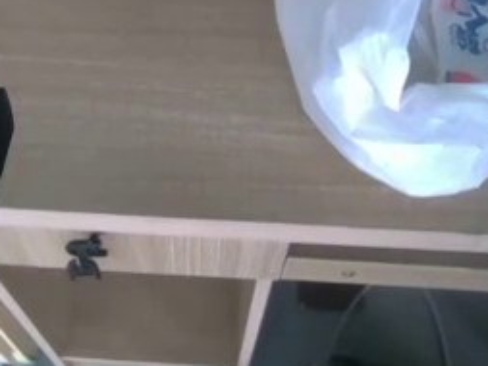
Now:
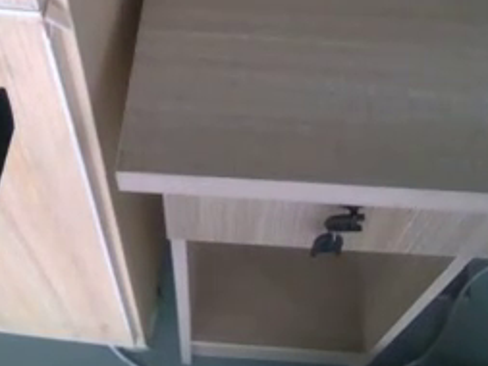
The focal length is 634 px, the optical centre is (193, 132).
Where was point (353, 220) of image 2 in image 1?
[91, 245]
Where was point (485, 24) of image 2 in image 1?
[253, 44]
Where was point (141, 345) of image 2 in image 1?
[22, 360]
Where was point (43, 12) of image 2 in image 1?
out of view
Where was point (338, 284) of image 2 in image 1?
[220, 297]
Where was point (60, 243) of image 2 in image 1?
out of view
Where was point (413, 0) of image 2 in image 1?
[185, 20]
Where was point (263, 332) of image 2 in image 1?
[138, 346]
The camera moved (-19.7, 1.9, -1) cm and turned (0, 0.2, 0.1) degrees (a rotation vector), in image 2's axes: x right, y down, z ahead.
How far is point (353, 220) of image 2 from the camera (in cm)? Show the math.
Match in image 1: (91, 245)
Lens distortion: small
Corrected for the turn = (91, 245) rotated by (0, -0.2, -0.1) degrees = (89, 245)
Shift in x = 89 - 353 = -264 px
Pixels from centre = 89 - 193 = -104 px
Depth = (focal length × move right - pixels from centre × move ahead) / shift = (634 × (-19.7) - (-104) × (-1)) / (-264) = (-12489.8 - 104) / (-264) = -12593.8 / (-264) = 47.7 cm
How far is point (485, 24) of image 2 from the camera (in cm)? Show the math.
Match in image 1: (253, 44)
Lens distortion: small
Corrected for the turn = (253, 44) rotated by (0, -0.2, -0.1) degrees = (251, 44)
Shift in x = 251 - 485 = -234 px
Pixels from centre = 251 - 193 = 58 px
Depth = (focal length × move right - pixels from centre × move ahead) / shift = (634 × (-19.7) - 58 × (-1)) / (-234) = (-12489.8 - (-58)) / (-234) = -12431.8 / (-234) = 53.1 cm
